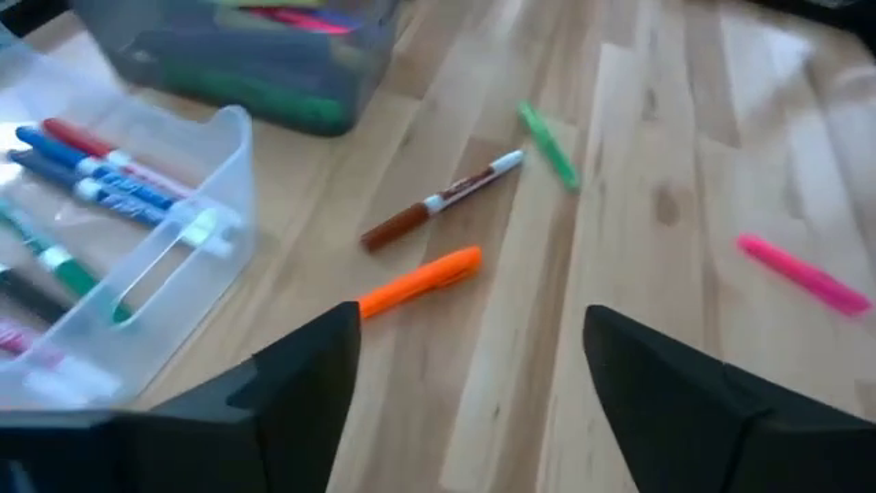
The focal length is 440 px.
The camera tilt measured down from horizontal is 55°.
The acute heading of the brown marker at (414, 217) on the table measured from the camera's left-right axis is 41°.
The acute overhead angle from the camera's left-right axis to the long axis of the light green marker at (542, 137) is 72°.
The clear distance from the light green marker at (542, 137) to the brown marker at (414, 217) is 24 millimetres.
